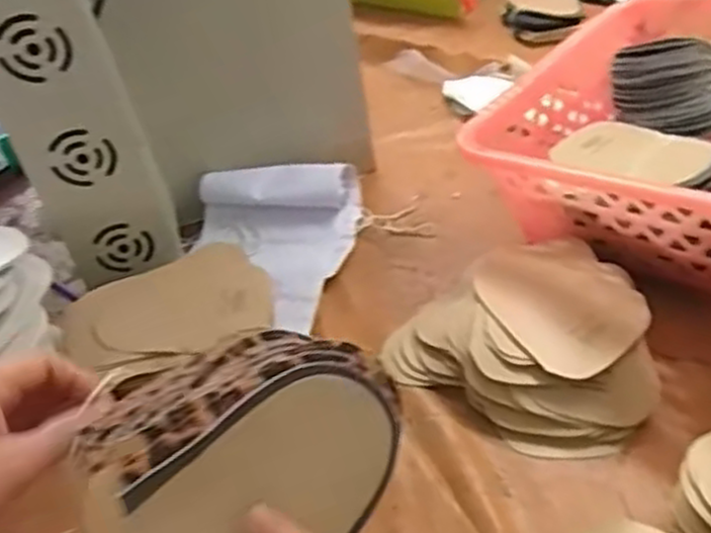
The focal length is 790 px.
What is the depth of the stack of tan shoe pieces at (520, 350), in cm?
60.1
